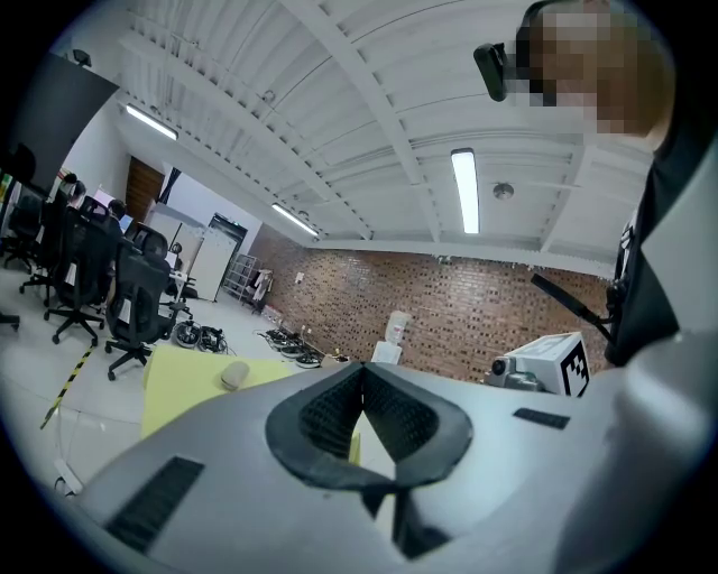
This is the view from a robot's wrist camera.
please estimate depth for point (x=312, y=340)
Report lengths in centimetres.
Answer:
357.6cm
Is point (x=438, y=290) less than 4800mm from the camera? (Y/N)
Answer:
Y
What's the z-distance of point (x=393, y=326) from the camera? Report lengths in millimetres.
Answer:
2456mm
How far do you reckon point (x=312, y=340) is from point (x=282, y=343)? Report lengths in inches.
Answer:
29.3in
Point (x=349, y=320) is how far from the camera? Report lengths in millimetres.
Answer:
3241mm
